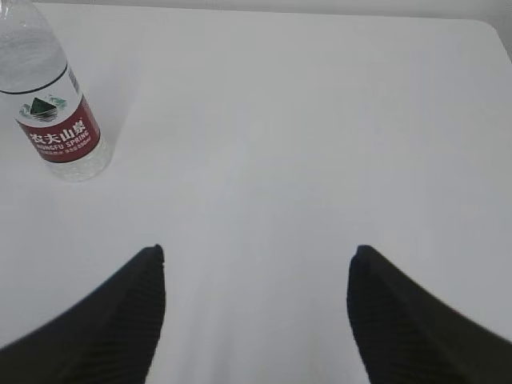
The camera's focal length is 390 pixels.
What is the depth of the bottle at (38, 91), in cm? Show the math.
Real size ~ 5.8 cm
Edges: (9, 106), (73, 75)
Size in the image = sqrt((73 - 9)**2 + (106 - 75)**2) = 71 px
Distance from the camera = focal length * real size / size in the image = 390 * 5.8 / 71 = 31.9 cm
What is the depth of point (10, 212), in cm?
39.8
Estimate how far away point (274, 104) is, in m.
0.488
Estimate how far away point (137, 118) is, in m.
0.477
